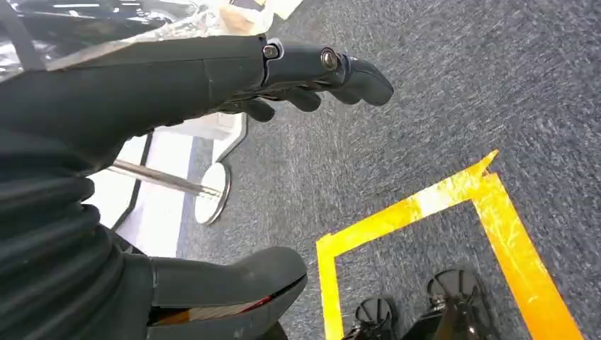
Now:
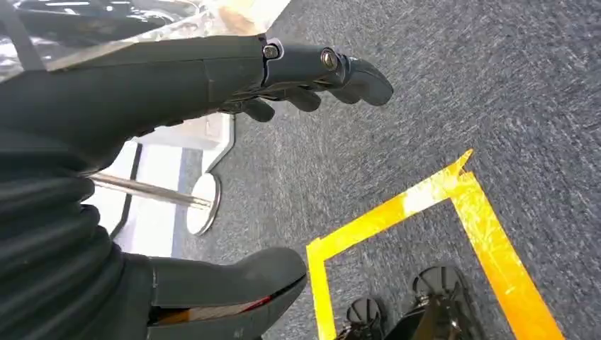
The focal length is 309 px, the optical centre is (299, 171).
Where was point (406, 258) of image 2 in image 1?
[421, 259]
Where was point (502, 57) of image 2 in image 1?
[535, 55]
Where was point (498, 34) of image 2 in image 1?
[532, 30]
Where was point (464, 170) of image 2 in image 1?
[488, 171]
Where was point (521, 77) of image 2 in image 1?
[555, 76]
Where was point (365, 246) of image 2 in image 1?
[378, 245]
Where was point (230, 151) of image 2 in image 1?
[242, 142]
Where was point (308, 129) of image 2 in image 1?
[323, 123]
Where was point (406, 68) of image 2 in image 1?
[430, 63]
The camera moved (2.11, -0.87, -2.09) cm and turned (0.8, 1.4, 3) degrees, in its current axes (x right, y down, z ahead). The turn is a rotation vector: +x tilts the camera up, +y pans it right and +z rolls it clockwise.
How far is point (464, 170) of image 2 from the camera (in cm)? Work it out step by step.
In image 1: (488, 171)
Lens distortion: small
With the camera's turn undone = (488, 171) rotated by (-0.8, -1.4, -3) degrees = (478, 166)
Parallax in x = 478 - 464 = 14 px
Pixels from centre = 478 - 299 = 179 px
Depth = (focal length * move right - pixels from centre * move ahead) / parallax = (309 * 2.11 - 179 * (-2.09)) / 14 = (651.99 - (-374.11)) / 14 = 1026.1 / 14 = 73.3 cm
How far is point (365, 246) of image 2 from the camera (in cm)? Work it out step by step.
In image 1: (378, 245)
Lens distortion: small
With the camera's turn undone = (378, 245) rotated by (-0.8, -1.4, -3) degrees = (374, 245)
Parallax in x = 374 - 365 = 9 px, too small to triangulate
Depth by eye: about 88.5 cm
